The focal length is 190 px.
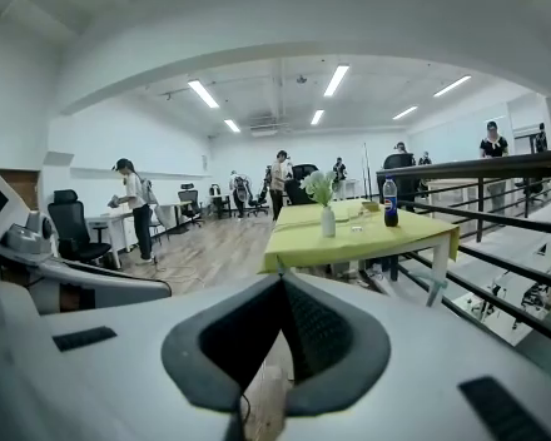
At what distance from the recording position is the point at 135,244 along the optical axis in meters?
3.271

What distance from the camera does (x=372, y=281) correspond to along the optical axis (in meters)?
1.547

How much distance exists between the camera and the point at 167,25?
1045mm

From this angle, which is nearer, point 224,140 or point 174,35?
point 174,35

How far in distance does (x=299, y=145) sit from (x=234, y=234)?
3133 mm

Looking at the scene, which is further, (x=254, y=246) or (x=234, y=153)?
(x=234, y=153)

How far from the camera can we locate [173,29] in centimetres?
105.9

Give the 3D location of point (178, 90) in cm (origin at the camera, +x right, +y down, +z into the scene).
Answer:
(-209.1, -260.6, 309.3)

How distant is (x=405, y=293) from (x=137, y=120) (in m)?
4.857

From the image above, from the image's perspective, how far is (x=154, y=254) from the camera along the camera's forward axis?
282.1cm

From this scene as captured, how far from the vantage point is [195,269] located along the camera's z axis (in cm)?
238.8

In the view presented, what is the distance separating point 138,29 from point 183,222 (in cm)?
446.4

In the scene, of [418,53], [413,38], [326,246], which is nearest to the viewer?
[326,246]

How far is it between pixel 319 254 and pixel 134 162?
400.4 cm

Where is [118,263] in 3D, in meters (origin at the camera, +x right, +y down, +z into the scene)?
(-2.233, 0.715, 2.317)

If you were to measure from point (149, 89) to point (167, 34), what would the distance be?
7.957ft

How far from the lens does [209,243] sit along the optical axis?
3505 millimetres

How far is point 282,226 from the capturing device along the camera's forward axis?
1061 mm

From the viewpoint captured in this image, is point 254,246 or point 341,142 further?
point 341,142

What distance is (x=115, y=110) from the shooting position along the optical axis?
241.9cm

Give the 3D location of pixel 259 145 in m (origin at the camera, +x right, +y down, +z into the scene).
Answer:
(-0.473, -2.164, 5.196)

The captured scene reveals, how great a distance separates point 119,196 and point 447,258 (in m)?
4.225

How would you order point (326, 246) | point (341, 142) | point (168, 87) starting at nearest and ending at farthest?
point (326, 246), point (168, 87), point (341, 142)
